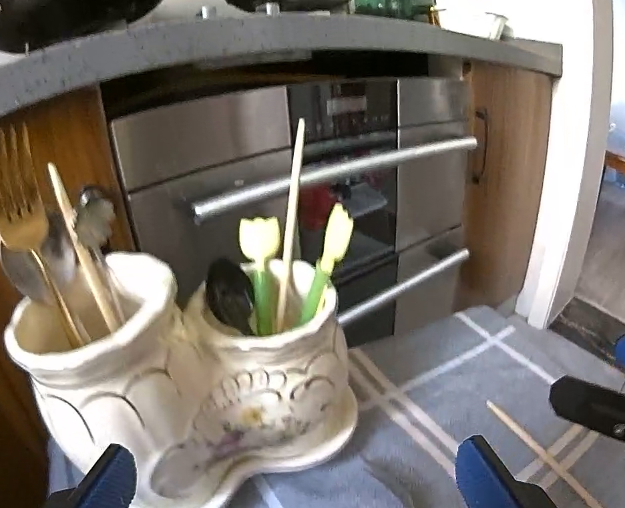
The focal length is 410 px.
Question: Depth of the wooden chopstick at (545, 458) from the viewer? Give it in metres.
Answer: The distance from the camera to the wooden chopstick at (545, 458) comes out to 0.235 m.

Question: please estimate depth for the spot at pixel (365, 199)
Give it in metres.
Answer: The spot at pixel (365, 199) is at a depth of 0.597 m.

Question: Figure out whether the spot at pixel (563, 86) or the white ceramic double-cup utensil holder at (191, 399) is nearer the camera.
Answer: The nearer to the camera, of the white ceramic double-cup utensil holder at (191, 399) and the spot at pixel (563, 86), is the white ceramic double-cup utensil holder at (191, 399).

Question: The gold fork at (21, 212) — depth? Give it in metres.
Answer: The photo places the gold fork at (21, 212) at a depth of 0.164 m.

Question: Note to self: check how much farther the spot at pixel (470, 261) is from the camera than the spot at pixel (246, 342). Give it in metres.
Answer: The camera's distance to the spot at pixel (470, 261) is greater than its distance to the spot at pixel (246, 342) by 0.687 m.

